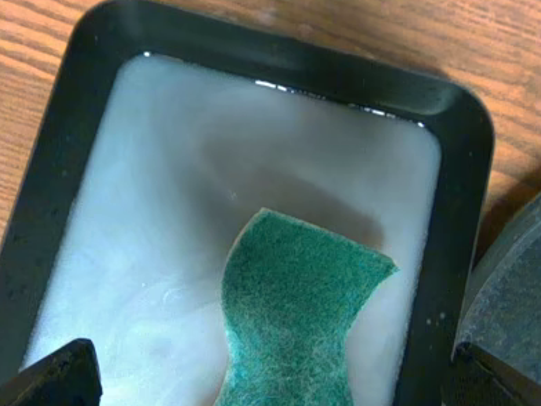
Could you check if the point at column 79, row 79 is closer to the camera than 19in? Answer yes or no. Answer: yes
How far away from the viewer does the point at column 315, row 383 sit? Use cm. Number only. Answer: 18.3
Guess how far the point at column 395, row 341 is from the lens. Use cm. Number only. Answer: 21.6
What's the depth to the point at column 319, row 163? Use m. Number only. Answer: 0.226
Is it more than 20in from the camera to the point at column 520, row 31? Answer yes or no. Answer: no
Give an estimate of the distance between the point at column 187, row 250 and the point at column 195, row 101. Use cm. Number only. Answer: 7.5
